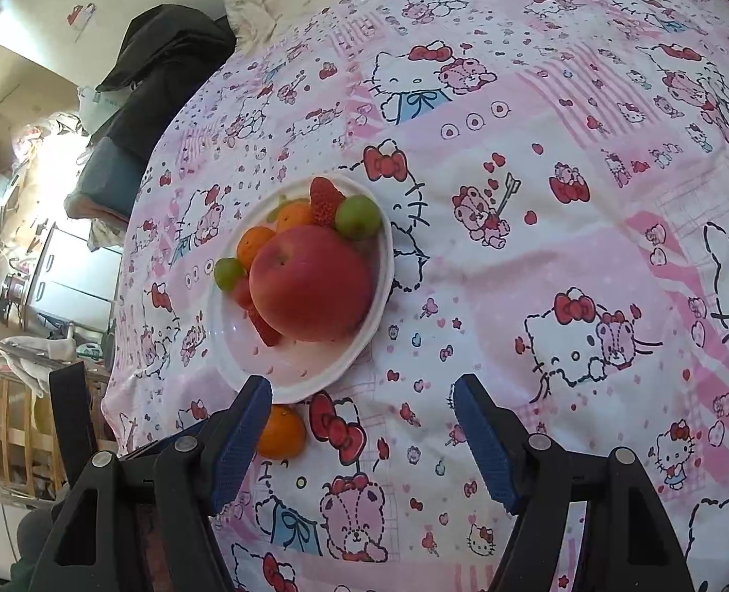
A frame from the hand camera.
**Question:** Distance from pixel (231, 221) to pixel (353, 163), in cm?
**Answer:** Close to 16 centimeters.

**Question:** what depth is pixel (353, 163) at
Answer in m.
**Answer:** About 0.26 meters.

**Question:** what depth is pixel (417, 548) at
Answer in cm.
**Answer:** 14 centimeters, roughly.

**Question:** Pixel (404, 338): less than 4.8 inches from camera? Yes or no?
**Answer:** no

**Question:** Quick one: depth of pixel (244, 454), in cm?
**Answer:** 8 centimeters or so.

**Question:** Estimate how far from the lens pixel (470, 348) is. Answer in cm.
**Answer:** 17 centimeters.

